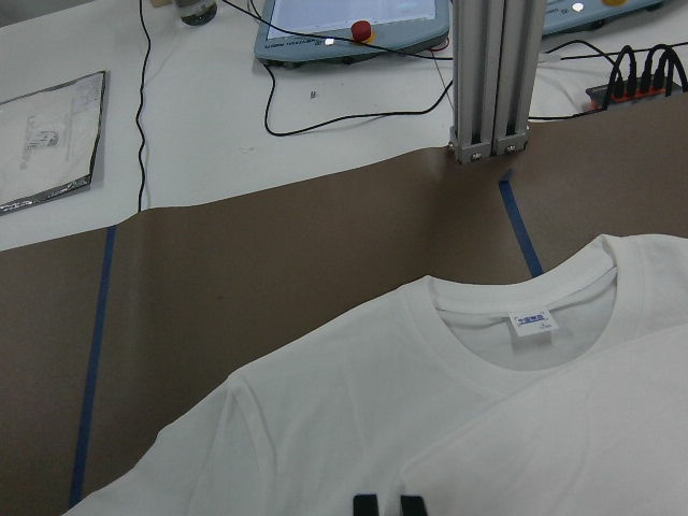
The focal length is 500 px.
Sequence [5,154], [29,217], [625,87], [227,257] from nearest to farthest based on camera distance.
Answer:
[227,257]
[625,87]
[29,217]
[5,154]

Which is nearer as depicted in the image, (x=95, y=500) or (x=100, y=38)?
(x=95, y=500)

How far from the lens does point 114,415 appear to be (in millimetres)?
420

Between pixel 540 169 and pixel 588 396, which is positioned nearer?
pixel 588 396

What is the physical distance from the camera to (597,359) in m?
0.367

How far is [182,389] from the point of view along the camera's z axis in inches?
16.56

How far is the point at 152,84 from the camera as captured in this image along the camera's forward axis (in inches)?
32.36

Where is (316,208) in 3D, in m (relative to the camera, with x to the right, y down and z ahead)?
(-0.028, -0.048, 0.493)

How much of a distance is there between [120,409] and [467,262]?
0.321 m

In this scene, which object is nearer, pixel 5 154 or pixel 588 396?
pixel 588 396

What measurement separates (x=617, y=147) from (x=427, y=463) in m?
0.338

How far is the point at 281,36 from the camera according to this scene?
0.773m

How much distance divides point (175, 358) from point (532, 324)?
0.988 feet

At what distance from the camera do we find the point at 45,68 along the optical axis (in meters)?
0.902

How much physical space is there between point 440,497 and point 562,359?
141 millimetres

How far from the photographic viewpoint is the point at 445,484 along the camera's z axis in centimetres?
31.4

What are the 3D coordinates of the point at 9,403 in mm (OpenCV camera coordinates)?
(-303, 133, 446)

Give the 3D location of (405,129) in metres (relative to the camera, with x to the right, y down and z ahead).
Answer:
(0.081, -0.171, 0.669)

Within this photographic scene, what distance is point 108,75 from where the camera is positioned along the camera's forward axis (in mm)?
856

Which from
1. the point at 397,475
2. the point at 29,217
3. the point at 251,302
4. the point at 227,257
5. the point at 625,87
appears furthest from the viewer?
the point at 29,217

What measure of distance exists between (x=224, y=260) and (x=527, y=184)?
29.5cm

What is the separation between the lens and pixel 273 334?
1.413ft

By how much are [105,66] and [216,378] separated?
2.307 ft
